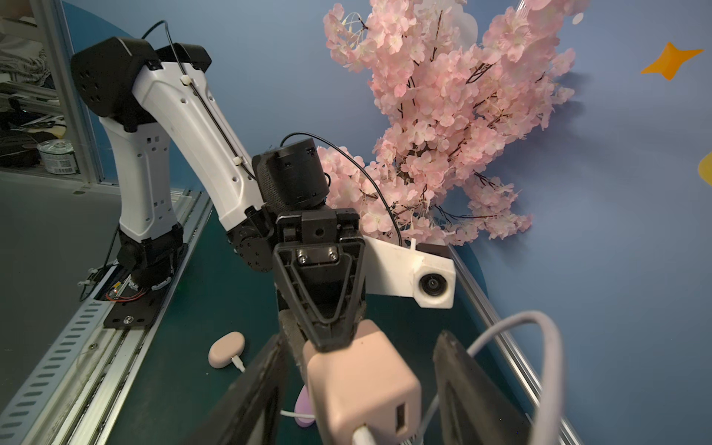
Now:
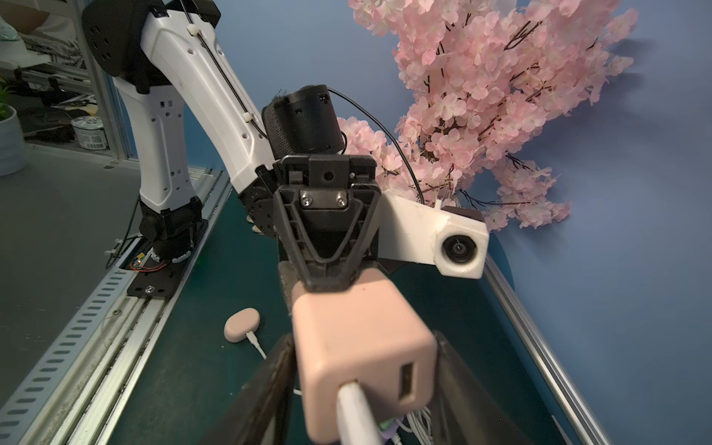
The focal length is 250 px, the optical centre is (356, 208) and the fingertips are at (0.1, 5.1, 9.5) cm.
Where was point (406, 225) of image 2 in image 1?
[387, 265]
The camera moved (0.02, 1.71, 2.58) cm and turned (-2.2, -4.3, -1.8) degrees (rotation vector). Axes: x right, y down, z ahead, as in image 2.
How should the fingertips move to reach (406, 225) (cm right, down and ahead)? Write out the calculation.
Match in image 1: (387, 265)
Lens distortion: small, but non-square pixels can throw off triangulation
Depth by eye ≈ 18.5 cm
Right of the camera = (x − centre x) × depth / focal length = (406 − 356) × 18.5 / 250 = 3.7 cm
Down from the camera = (y − centre y) × depth / focal length = (225 − 208) × 18.5 / 250 = 1.3 cm
Offset = (right, down, depth) − fingertips = (3.7, 1.3, 18.5) − (0.1, 5.1, 9.5) = (3.6, -3.8, 9.0) cm
Would the fingertips close on that exact spot? no
